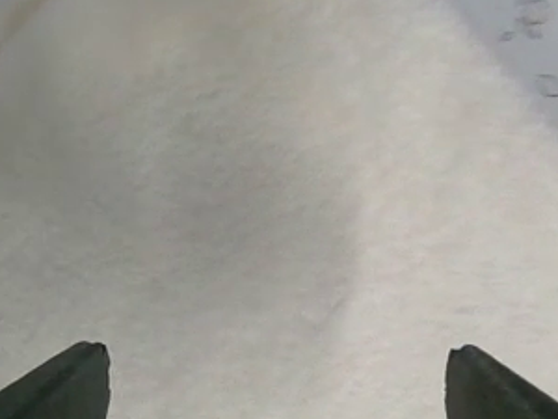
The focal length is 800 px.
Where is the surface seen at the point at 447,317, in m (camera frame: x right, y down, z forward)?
(0.044, 0.028, 0.208)

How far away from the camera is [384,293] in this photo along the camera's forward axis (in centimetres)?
20.2

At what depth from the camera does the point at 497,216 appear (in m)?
0.211

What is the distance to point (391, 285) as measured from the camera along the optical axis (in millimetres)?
203

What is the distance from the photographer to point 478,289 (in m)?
0.209

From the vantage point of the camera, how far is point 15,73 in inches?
6.79

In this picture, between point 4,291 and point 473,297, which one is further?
point 473,297

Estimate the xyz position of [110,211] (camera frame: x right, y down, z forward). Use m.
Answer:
(-0.039, 0.001, 0.185)

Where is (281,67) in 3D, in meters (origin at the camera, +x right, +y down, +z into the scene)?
(0.001, -0.033, 0.189)

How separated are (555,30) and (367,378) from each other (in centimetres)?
10.3

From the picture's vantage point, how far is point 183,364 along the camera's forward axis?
19.8 centimetres

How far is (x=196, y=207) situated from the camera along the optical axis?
0.191 metres

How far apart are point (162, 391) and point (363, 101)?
87mm

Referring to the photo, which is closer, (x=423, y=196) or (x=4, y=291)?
(x=4, y=291)

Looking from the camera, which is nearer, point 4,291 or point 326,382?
point 4,291

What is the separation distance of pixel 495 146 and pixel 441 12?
3.8cm

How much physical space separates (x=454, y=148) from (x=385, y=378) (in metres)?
0.063

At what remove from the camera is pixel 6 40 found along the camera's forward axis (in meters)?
0.171

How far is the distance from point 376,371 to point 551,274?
5.5cm

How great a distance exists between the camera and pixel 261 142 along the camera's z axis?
19.2 cm
